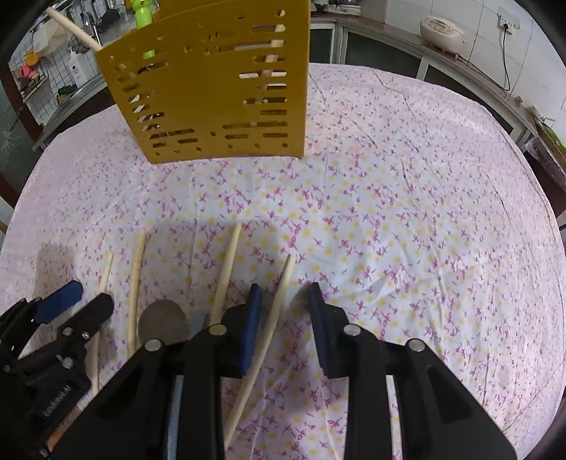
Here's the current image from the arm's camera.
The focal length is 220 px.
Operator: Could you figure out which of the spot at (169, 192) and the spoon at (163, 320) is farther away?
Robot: The spot at (169, 192)
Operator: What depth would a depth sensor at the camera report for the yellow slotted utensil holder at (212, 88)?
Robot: About 0.119 meters
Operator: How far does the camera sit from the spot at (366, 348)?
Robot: About 0.067 meters
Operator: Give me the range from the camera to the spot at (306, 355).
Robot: About 0.108 meters
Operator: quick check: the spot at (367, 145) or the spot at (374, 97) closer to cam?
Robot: The spot at (367, 145)
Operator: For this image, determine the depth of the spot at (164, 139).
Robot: About 0.158 meters
